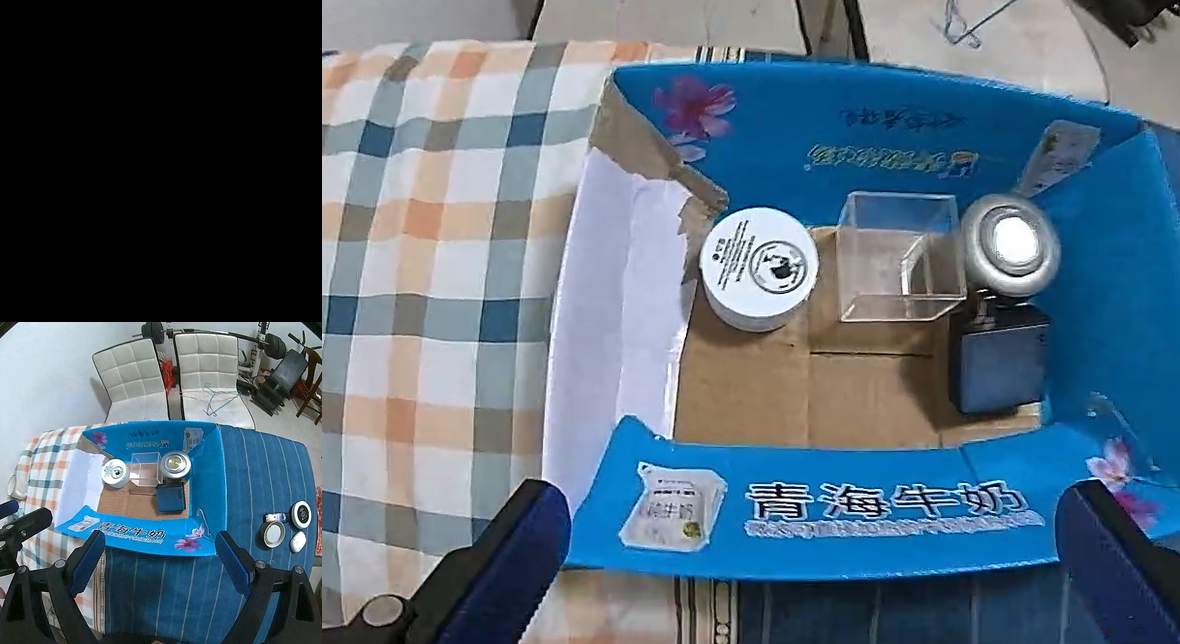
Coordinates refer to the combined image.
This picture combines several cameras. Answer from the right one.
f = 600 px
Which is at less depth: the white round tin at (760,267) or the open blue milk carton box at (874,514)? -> The open blue milk carton box.
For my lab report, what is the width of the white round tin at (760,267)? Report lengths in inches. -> 2.7 inches.
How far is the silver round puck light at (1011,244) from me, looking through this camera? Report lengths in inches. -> 13.5 inches.
